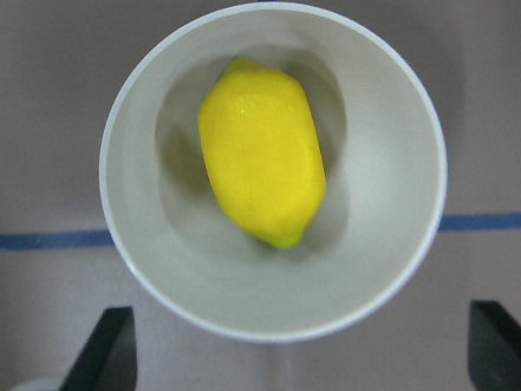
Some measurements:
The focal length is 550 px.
### Sighting down the gripper, is the yellow lemon seen at (259, 141) within 20 mm of that line? (Y/N)
N

### After a 50 mm push forward along its pointing axis, is the end effector still shy of the yellow lemon seen at (259, 141)? (Y/N)
Y

